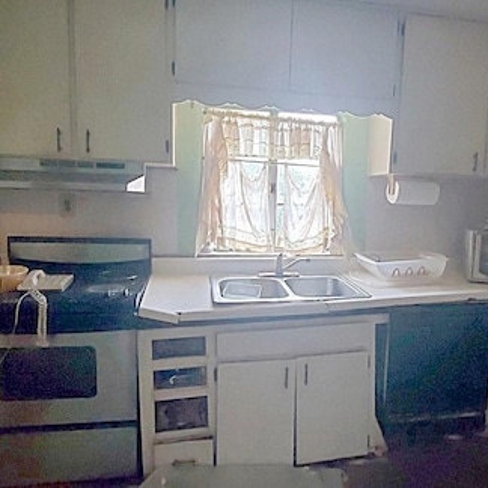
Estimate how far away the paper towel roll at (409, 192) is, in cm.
253.9
